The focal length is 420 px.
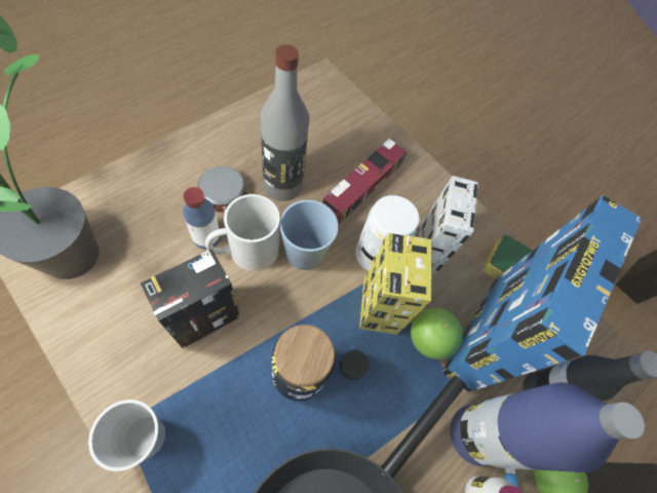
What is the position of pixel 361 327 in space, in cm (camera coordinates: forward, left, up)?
(69.1, -5.5, -13.3)

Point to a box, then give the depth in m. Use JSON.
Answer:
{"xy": [547, 300], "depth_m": 0.454}

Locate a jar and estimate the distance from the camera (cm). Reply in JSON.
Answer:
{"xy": [302, 362], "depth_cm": 52.4}

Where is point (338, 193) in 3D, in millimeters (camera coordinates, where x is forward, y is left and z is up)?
(771, -18, 97)

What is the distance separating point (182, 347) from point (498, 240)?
59.3 centimetres

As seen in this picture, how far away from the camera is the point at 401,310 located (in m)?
0.597

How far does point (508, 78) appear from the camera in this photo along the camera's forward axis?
243.9cm

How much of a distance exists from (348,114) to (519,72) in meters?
2.043

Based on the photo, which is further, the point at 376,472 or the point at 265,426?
the point at 265,426

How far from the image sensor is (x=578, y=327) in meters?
0.434

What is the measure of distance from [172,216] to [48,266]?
21.1cm

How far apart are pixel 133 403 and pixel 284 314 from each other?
0.841 ft

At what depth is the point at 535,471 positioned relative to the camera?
61.3cm

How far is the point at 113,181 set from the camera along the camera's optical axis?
0.773 m

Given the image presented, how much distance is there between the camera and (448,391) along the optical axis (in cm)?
60.5

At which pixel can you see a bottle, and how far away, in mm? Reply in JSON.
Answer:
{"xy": [199, 217], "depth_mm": 644}

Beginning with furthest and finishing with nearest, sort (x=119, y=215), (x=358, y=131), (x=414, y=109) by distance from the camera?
(x=414, y=109) → (x=358, y=131) → (x=119, y=215)

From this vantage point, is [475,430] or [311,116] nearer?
[475,430]

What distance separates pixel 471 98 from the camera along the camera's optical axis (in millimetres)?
2331

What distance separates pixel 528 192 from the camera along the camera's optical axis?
2.080m
